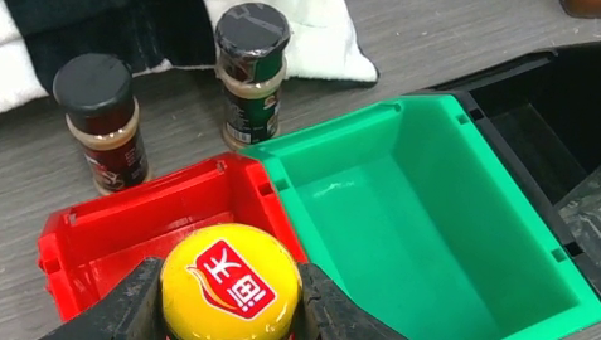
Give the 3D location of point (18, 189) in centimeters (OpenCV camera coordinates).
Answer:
(-19.2, 1.3, 35.0)

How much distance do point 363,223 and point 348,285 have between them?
46 millimetres

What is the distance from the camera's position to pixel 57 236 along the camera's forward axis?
0.267m

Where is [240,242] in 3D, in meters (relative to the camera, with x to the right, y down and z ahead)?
(-0.014, 0.017, 0.127)

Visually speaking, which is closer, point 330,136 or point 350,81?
point 330,136

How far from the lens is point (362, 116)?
0.366 m

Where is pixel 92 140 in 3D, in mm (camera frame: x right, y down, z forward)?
(-114, -16, 289)

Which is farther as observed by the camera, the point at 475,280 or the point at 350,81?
the point at 350,81

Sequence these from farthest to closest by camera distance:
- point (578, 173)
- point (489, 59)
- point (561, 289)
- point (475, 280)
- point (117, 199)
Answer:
point (489, 59) > point (578, 173) > point (475, 280) > point (117, 199) > point (561, 289)

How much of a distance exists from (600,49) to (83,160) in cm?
34.4

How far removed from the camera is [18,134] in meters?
0.372

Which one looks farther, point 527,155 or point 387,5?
point 387,5

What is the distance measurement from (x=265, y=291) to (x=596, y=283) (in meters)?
0.221

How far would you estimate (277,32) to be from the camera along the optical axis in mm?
303

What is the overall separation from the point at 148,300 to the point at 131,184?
0.238 m

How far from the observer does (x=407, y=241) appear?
0.363 m

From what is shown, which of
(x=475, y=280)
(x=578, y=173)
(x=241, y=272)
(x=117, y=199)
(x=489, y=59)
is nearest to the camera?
(x=241, y=272)

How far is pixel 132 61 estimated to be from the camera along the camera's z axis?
317 mm

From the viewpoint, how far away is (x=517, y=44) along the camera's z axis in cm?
46.9

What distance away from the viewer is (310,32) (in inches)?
15.08

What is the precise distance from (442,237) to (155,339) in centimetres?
27.7

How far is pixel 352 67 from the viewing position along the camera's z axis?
1.339 ft

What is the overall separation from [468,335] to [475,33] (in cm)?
25.4
